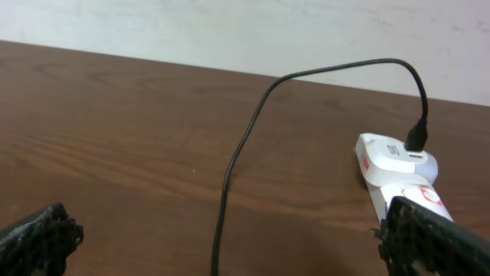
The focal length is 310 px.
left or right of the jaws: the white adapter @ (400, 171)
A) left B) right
B) right
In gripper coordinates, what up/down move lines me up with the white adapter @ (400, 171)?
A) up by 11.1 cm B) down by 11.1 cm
B) down by 11.1 cm
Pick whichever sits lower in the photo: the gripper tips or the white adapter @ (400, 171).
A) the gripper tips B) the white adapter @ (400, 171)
A) the gripper tips
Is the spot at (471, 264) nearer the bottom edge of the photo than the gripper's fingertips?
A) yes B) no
A) yes
